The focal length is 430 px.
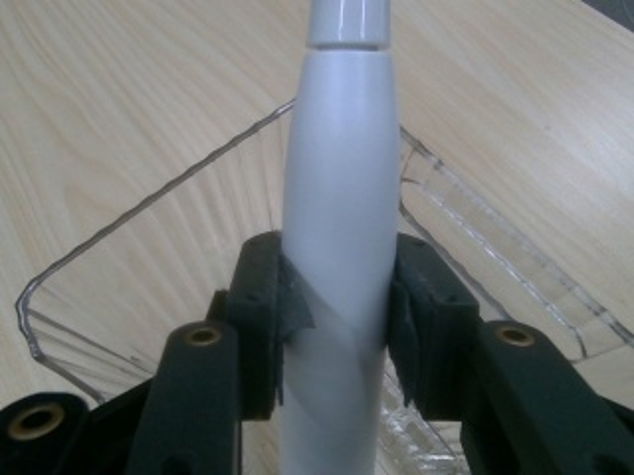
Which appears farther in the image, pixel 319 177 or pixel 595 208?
pixel 595 208

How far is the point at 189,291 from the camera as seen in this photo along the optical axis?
19.9 cm

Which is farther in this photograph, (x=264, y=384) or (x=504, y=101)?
(x=504, y=101)

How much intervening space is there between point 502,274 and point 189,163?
0.561 ft

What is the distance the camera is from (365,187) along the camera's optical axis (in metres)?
0.08

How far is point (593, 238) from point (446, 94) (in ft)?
0.37

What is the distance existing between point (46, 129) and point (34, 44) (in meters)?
0.08

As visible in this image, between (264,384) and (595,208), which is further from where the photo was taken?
(595,208)

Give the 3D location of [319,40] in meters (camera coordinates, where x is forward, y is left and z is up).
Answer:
(0.077, 0.000, 0.035)

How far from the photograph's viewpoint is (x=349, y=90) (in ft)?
0.25

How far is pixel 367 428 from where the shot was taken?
9.6 centimetres

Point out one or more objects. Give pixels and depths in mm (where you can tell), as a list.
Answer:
- clear plastic box (119,228)
- toothbrush (339,179): 80 mm

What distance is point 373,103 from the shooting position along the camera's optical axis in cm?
7.9

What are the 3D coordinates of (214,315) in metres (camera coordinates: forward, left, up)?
(0.077, 0.019, -0.014)

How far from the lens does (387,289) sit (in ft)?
0.29

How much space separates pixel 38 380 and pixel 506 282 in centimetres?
21.6

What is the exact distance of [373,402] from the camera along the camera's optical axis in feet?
0.31

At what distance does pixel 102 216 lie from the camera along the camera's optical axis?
215 millimetres
